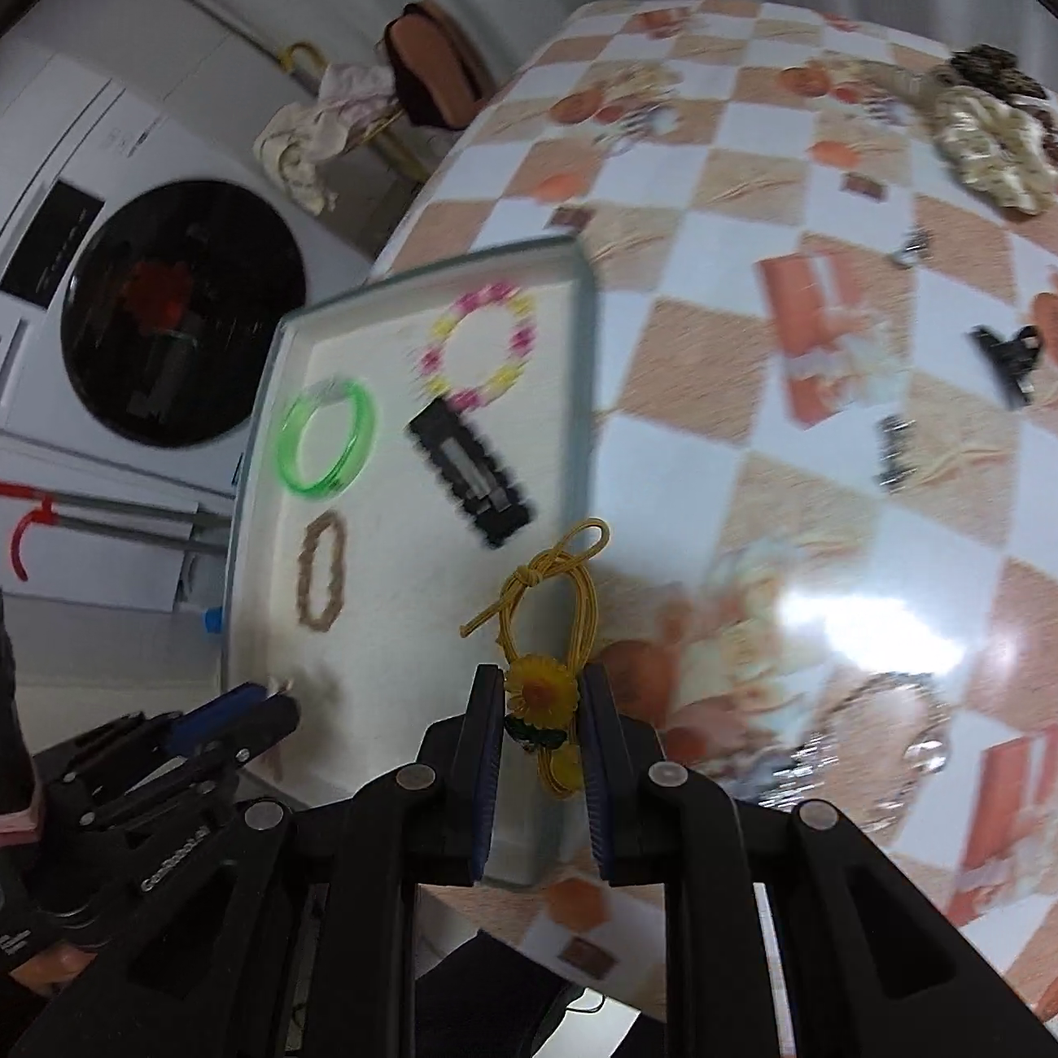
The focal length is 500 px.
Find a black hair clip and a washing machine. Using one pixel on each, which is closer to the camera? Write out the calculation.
Black hair clip: pixel (484, 490), depth ≈ 22.6 cm
Washing machine: pixel (136, 354), depth ≈ 57.0 cm
Compare the depths: 22.6 < 57.0
Closer to the camera: black hair clip
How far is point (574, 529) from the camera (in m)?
0.201
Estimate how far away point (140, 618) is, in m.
0.727
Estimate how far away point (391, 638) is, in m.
0.242
